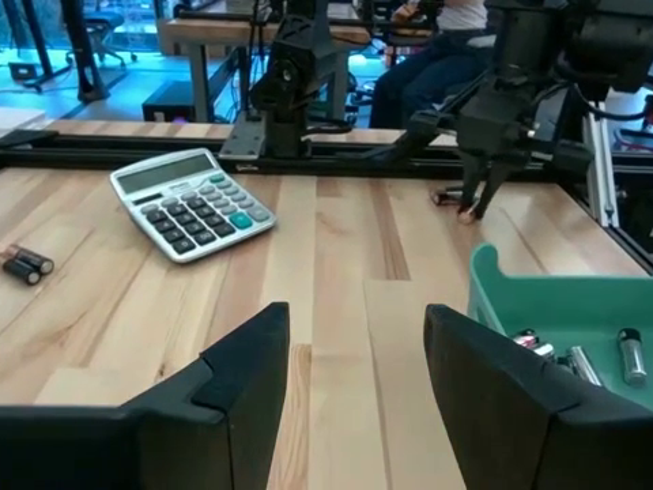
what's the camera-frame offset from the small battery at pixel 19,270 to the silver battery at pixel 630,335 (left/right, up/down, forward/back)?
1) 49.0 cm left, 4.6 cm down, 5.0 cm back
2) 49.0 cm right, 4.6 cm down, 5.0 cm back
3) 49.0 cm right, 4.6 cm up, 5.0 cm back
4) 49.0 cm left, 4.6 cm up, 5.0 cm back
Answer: 2)
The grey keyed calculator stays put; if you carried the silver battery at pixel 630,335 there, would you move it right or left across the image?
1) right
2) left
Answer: 2)
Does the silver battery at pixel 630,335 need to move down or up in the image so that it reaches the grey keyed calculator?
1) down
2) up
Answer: 2)
